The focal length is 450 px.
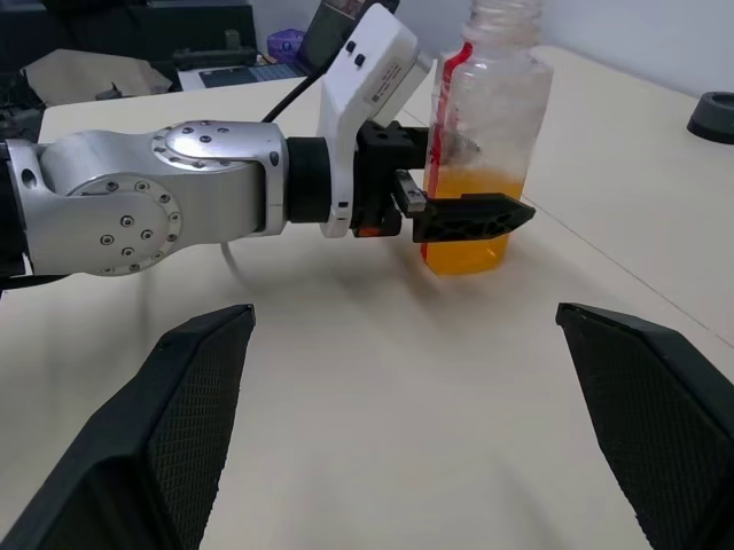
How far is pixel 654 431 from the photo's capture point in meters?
0.071

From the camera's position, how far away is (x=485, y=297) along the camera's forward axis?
0.953 ft

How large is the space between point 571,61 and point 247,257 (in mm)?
657

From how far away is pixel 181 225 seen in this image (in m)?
0.225

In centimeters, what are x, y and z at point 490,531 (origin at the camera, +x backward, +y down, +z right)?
(-18.4, 10.5, 5.3)

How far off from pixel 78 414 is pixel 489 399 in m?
0.207

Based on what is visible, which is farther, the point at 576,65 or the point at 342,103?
the point at 576,65

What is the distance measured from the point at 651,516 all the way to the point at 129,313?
27.7cm

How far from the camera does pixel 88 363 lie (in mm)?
246

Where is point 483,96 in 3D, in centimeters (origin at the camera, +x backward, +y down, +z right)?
(-22.2, -8.9, 6.1)

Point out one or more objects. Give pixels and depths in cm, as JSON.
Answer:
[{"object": "orange drink", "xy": [468, 254], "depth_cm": 29.9}]

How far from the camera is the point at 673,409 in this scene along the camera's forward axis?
66mm

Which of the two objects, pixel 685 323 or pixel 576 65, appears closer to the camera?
pixel 685 323

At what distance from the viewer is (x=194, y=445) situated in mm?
69

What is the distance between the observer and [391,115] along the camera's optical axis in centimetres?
24.4

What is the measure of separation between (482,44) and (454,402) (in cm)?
18.1

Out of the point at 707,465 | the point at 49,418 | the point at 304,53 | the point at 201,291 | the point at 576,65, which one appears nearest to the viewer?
the point at 707,465

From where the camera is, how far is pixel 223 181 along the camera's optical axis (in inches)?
8.74
